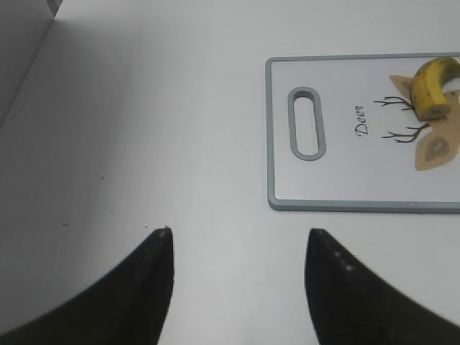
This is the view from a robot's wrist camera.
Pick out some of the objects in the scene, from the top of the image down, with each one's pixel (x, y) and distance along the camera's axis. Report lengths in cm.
1. yellow banana: [429, 101], 39.7 cm
2. white cutting board: [360, 169], 39.0 cm

